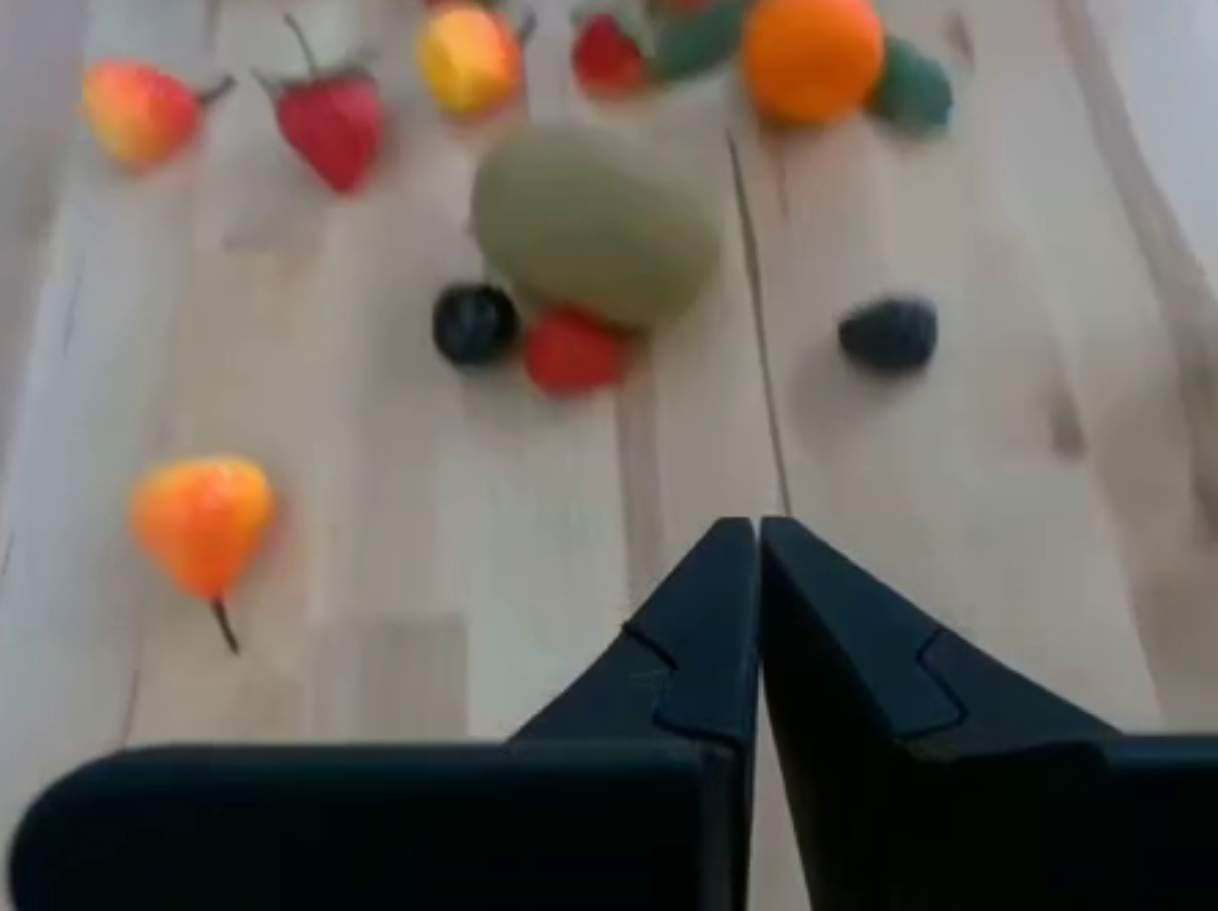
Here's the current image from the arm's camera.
[request] If the photo were a map with north at the top, would the dark berry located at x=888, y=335 be south of the orange located at x=814, y=31?
[reply] yes
[request] Suppose the dark berry gets bumped rightward in the photo. Does that move it toward the centre?
[reply] no
